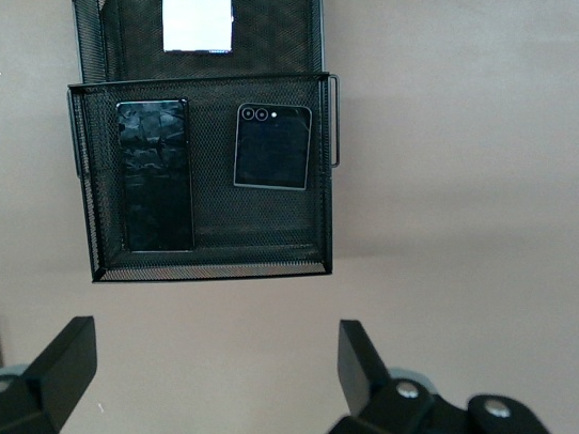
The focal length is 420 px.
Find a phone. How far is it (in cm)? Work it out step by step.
Location: (154, 134)
Endpoints: (152, 101), (159, 250)
Size in the image = sqrt((159 - 152)^2 + (250 - 101)^2) = 149 px
Physical size: about 16.0 cm
Distance = focal length * physical size / size in the image = 420 * 16.0 / 149 = 45.1 cm
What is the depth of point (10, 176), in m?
0.560
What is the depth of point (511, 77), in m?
0.528
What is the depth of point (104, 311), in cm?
58.9
